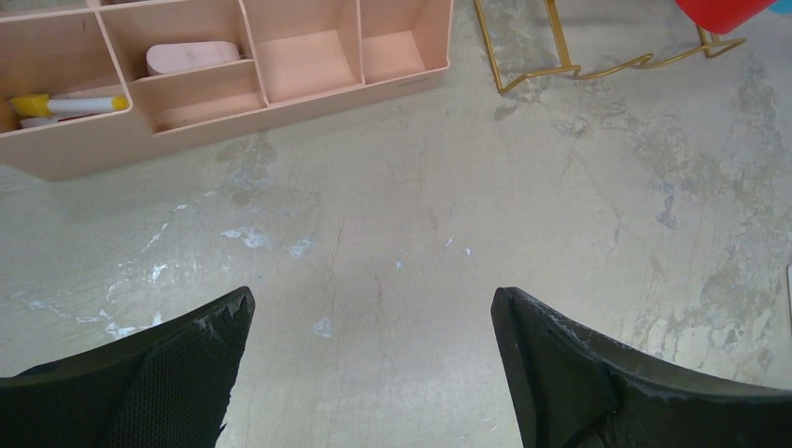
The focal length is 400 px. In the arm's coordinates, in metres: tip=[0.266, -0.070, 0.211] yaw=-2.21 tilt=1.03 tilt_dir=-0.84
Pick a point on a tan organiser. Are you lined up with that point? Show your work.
Tan organiser: at (339, 55)
Spot straight below the gripper: (317, 294)
Gap right in the image ≈ 0.007 m
Gap up in the image ≈ 0.201 m
Image right, in the arm's axes = (cos(yaw), sin(yaw)) = (cos(-2.21), sin(-2.21)) = (-0.597, -0.803)
Image up, in the arm's axes = (-sin(yaw), cos(yaw)) = (0.803, -0.597)
Move = gap right * image right + gap up * image up = 0.007 * (-0.597, -0.803) + 0.201 * (0.803, -0.597) = (0.157, -0.126) m
Goal = tip + move = (0.266, -0.070) + (0.157, -0.126) = (0.423, -0.196) m
Length of the move = sqrt(0.157^2 + (-0.126)^2) = 0.201 m
Lined up (within 0.02 m)? 0.201 >= 0.02, so no
